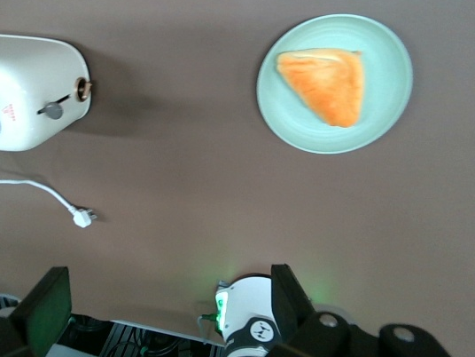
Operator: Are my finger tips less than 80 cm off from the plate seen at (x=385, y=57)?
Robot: Yes.
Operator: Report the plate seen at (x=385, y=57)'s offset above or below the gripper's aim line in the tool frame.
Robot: Up by 13.0 cm.
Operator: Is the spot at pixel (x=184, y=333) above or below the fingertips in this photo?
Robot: Below.
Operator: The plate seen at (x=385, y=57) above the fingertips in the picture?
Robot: Yes.
